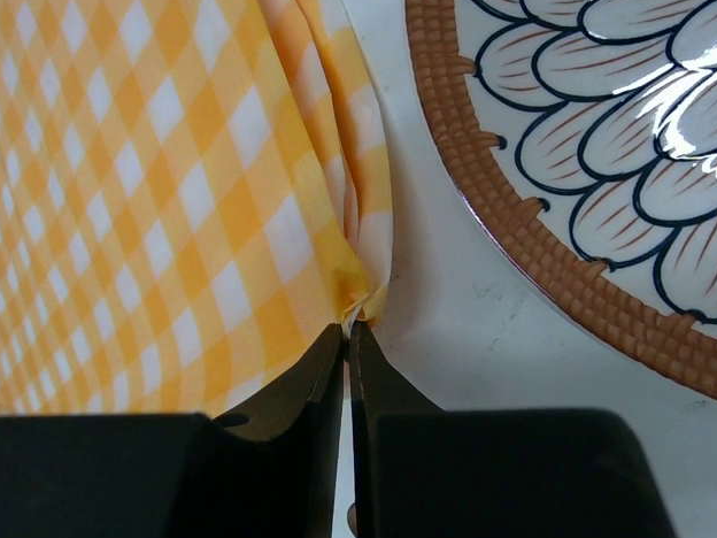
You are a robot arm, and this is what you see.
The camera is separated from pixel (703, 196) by 106mm.
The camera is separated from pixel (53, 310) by 346mm.
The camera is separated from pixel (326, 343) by 121mm.
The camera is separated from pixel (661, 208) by 109mm.
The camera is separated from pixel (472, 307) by 156mm.
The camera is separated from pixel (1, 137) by 357mm.
